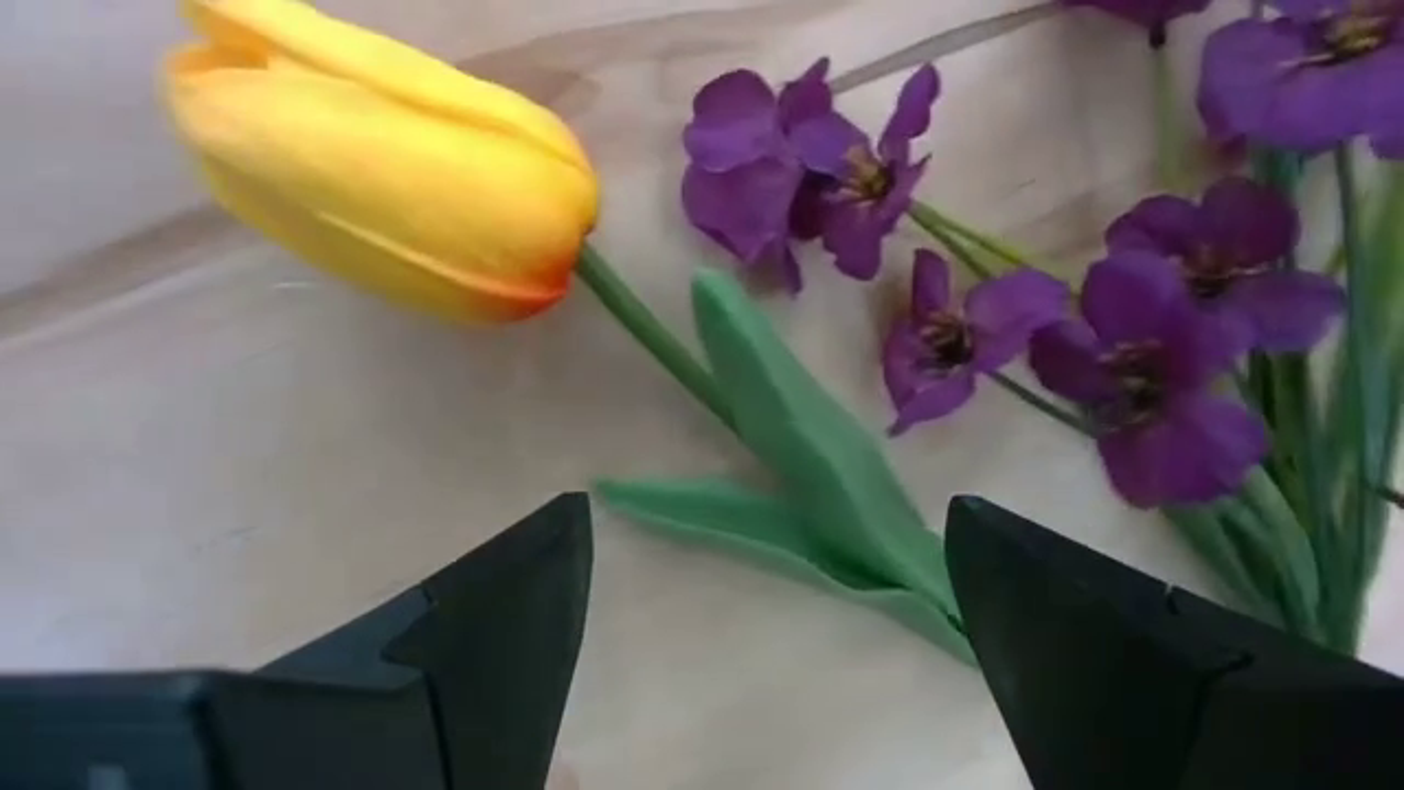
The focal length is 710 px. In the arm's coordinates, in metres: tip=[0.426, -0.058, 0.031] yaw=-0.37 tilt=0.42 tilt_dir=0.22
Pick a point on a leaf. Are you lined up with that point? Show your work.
Leaf: at (806, 437)
Where the gripper would land: (736, 502)
Offset right in the picture ≈ 0.009 m
Offset up in the picture ≈ 0.012 m
Picture right, in the arm's axes = (cos(yaw), sin(yaw)) = (cos(-0.37), sin(-0.37)) = (0.932, -0.362)
Picture up, in the arm's axes = (-sin(yaw), cos(yaw)) = (0.362, 0.932)
Move = offset right × picture right + offset up × picture up = 0.009 × (0.932, -0.362) + 0.012 × (0.362, 0.932) = (0.013, 0.008) m
Target = tip + move = (0.426, -0.058) + (0.013, 0.008) = (0.439, -0.050) m
Length of the move = √(0.013² + 0.008²) = 0.015 m
Lined up (within 0.02 m)? 0.015 < 0.02, so yes
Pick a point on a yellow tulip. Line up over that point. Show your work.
Yellow tulip: at (402, 172)
Where the gripper would land: (736, 502)
Offset right in the picture ≈ -0.050 m
Offset up in the picture ≈ 0.047 m
Picture right, in the arm's axes = (cos(yaw), sin(yaw)) = (cos(-0.37), sin(-0.37)) = (0.932, -0.362)
Picture up, in the arm's axes = (-sin(yaw), cos(yaw)) = (0.362, 0.932)
Move = offset right × picture right + offset up × picture up = -0.050 × (0.932, -0.362) + 0.047 × (0.362, 0.932) = (-0.030, 0.062) m
Target = tip + move = (0.426, -0.058) + (-0.030, 0.062) = (0.396, 0.004) m
Length of the move = √((-0.030)² + 0.062²) = 0.069 m
Lined up before moving (within 0.02 m)? 0.069 ≥ 0.02, so no
